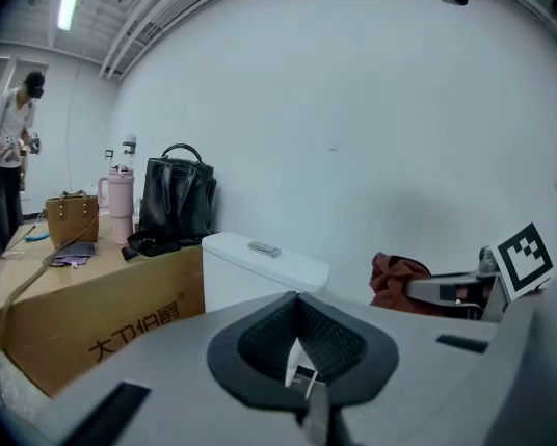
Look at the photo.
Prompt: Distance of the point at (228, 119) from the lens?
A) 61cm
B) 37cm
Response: A) 61cm

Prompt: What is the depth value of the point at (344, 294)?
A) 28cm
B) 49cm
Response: B) 49cm

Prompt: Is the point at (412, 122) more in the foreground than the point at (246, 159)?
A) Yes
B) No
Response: A) Yes

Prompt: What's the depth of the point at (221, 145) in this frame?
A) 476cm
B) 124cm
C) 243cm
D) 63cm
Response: D) 63cm

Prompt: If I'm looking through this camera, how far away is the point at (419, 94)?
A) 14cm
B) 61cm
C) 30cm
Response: C) 30cm

